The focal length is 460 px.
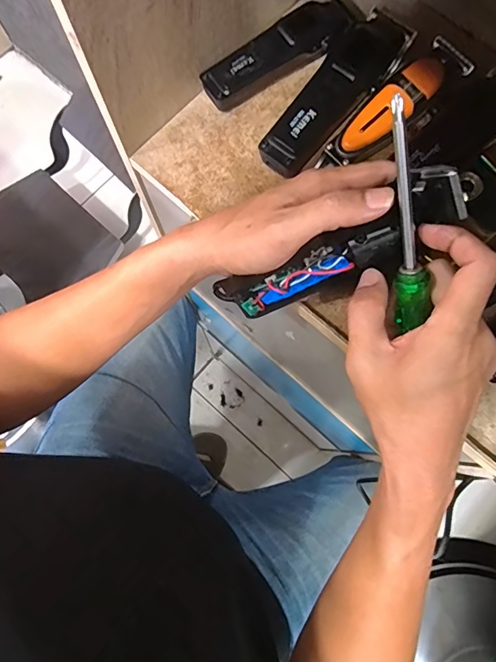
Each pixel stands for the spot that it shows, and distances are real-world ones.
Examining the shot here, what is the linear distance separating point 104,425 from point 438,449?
1.469ft

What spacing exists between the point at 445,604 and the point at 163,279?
1080mm

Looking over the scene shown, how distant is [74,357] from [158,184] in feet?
0.52

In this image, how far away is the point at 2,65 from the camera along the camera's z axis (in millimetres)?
1441

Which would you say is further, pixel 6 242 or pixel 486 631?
pixel 6 242

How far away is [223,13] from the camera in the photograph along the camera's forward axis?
35.7 cm

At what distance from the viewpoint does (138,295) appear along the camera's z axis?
1.144 feet

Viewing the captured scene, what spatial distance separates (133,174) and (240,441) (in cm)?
89.7

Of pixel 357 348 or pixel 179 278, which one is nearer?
pixel 357 348

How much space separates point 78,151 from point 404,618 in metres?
1.43

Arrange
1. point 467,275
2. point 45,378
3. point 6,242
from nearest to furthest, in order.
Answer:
point 467,275 → point 45,378 → point 6,242

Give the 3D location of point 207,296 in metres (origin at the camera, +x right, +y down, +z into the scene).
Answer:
(-0.057, -0.050, 0.656)

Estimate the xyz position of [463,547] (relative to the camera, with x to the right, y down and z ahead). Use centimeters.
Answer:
(51.4, 51.4, 109.8)

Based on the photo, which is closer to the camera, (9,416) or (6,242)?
(9,416)

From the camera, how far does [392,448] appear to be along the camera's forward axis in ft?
0.95

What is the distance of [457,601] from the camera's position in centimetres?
102.2

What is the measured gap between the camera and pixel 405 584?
0.30 meters

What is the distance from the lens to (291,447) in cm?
119.0

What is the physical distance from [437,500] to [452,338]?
0.357ft

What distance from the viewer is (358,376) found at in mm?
291

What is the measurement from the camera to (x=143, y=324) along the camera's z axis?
14.90 inches

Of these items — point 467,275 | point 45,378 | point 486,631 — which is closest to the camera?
point 467,275

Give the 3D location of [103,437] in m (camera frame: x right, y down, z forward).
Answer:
(-0.188, 0.138, 0.601)
